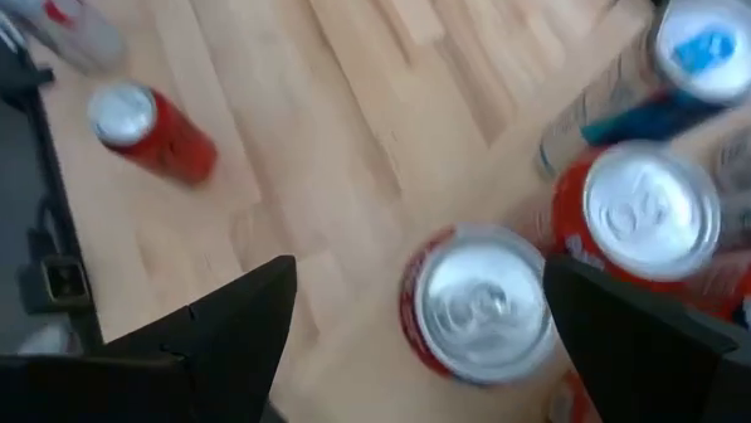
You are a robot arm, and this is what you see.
- how much left or right till im lined up with the cola can at (625, 214)
Round it.
- 8 centimetres right
- How far should I advance the hand so its fingertips are level with the cola can at (625, 214)? Round it.
- 5 centimetres
